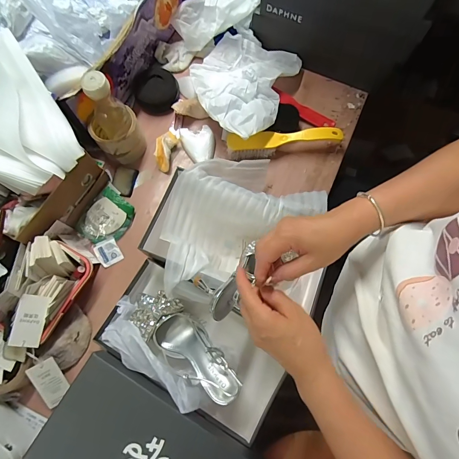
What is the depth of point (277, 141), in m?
0.62
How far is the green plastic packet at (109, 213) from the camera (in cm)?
61.6
